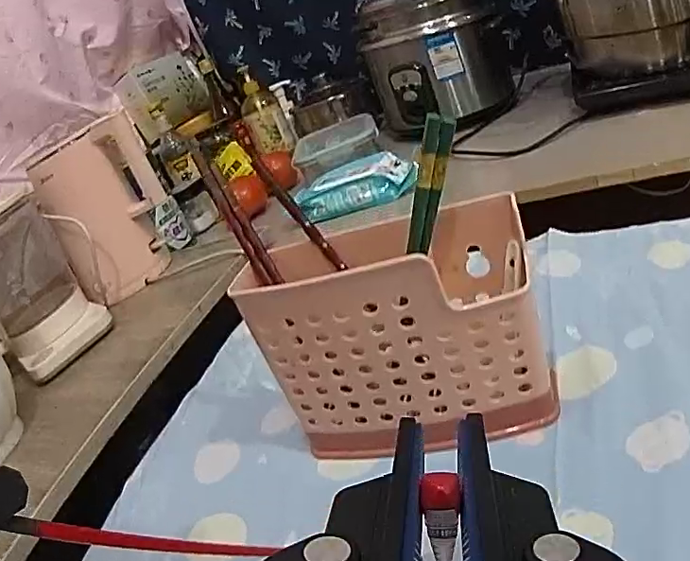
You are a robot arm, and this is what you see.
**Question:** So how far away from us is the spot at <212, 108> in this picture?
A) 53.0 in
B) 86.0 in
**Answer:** A

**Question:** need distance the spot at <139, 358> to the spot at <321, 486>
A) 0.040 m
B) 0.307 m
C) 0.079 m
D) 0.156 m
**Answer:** B

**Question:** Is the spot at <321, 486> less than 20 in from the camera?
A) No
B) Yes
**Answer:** B

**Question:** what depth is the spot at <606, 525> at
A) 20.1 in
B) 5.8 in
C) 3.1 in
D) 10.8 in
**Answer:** D

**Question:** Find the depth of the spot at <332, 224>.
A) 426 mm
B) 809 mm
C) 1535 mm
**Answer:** B

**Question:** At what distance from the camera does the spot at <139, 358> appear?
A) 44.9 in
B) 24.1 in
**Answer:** B

